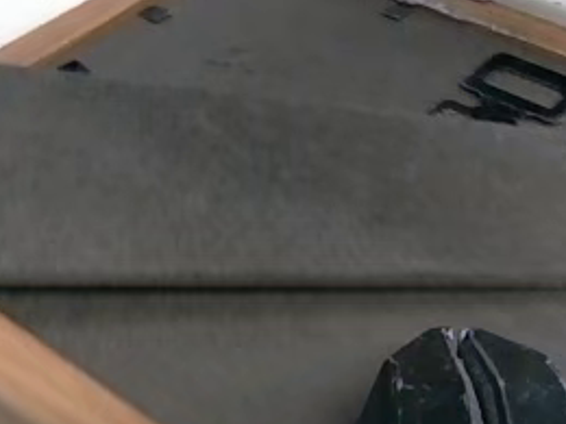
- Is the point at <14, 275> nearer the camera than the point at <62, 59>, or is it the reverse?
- I'd say the point at <14, 275>.
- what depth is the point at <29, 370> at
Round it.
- 4 inches from the camera.
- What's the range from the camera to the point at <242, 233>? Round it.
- 5 inches.
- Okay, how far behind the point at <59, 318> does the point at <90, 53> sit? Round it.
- Close to 2 inches.
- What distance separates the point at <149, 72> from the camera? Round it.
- It's about 6 inches away.
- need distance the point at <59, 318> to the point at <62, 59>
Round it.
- approx 3 inches
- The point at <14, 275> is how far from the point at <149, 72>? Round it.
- ~2 inches
